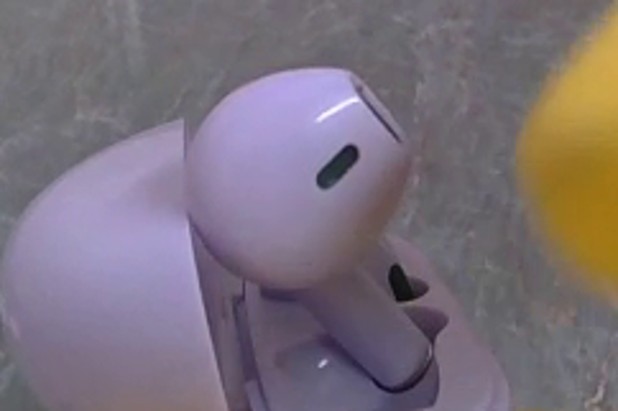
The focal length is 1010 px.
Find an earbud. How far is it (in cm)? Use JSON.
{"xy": [300, 159], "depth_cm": 6.8}
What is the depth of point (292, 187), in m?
0.068
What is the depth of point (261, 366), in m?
0.074
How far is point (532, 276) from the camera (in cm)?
41.7
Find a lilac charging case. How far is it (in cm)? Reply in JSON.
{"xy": [151, 351], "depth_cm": 6.8}
